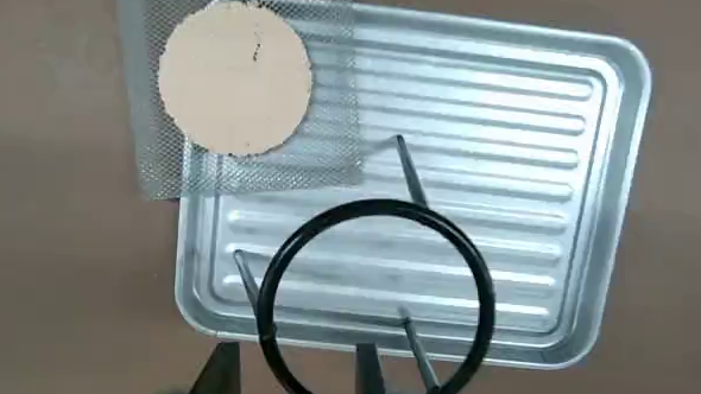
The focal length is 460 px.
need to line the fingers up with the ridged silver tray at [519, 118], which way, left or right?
That's right.
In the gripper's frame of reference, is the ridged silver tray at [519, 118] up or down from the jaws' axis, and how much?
For the arm to point straight at the ridged silver tray at [519, 118], its up/down shift in the gripper frame is 0.093 meters up.
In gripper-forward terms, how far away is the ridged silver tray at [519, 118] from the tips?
The ridged silver tray at [519, 118] is 0.128 meters ahead.
